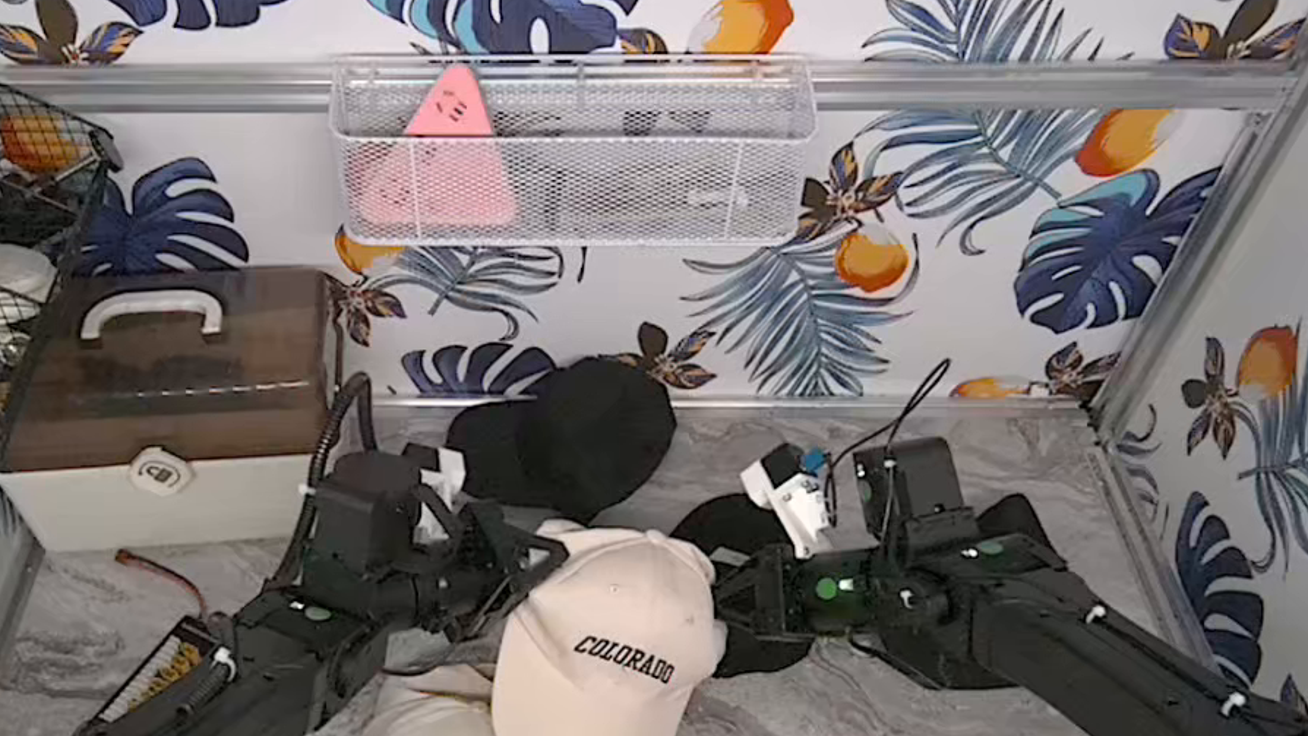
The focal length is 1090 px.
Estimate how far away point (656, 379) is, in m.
1.253
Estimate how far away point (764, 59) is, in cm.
94.4
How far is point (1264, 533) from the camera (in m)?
1.010
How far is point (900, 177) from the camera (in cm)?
104.6
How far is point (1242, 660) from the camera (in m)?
1.046
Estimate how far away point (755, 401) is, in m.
1.285
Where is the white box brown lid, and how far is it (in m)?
(147, 392), 1.126 m
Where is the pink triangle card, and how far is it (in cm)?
(445, 171), 90.5 cm
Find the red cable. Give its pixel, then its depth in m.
(123, 556), 1.105 m
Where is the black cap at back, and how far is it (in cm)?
(571, 444), 112.6 cm
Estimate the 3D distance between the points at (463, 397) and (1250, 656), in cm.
83.9
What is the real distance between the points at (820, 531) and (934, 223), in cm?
44.3
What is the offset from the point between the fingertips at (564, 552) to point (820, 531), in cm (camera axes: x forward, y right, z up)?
-3.3, 19.1, 1.6
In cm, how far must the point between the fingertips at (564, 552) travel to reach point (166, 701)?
37.1
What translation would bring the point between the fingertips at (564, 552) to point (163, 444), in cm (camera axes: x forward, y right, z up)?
12.6, -35.6, 9.4
